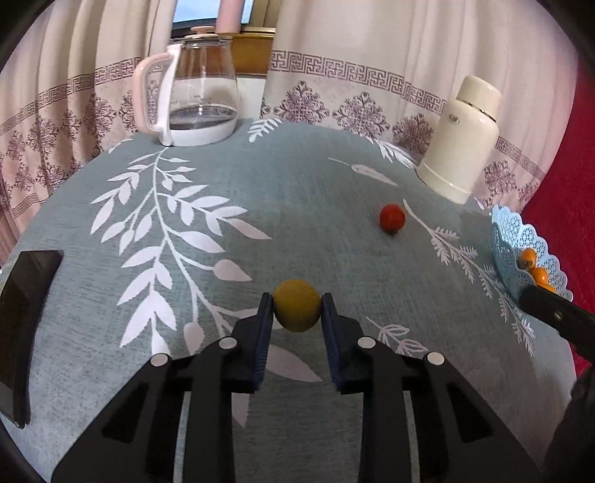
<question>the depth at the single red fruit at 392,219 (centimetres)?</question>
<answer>22.0</answer>
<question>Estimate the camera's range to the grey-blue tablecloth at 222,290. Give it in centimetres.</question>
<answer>14.8</answer>
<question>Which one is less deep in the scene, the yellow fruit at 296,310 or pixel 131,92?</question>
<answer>yellow fruit at 296,310</answer>
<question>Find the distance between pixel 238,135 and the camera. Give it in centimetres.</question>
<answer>36.1</answer>
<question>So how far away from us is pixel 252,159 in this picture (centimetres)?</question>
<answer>29.9</answer>
